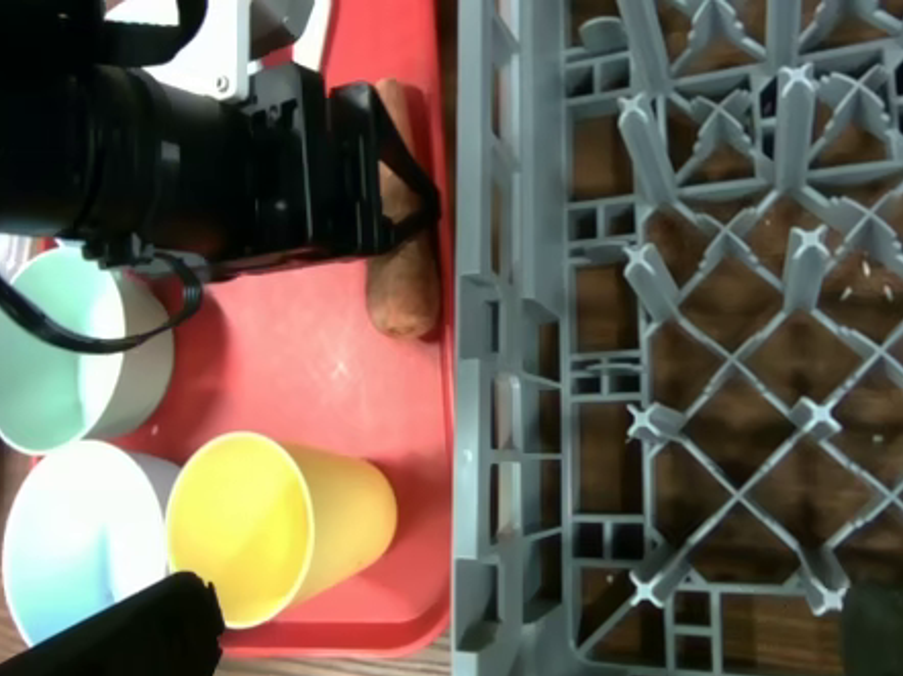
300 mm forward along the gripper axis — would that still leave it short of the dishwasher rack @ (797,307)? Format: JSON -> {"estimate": false}
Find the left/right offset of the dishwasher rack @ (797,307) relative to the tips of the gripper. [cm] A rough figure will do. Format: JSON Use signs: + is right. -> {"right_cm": 11}
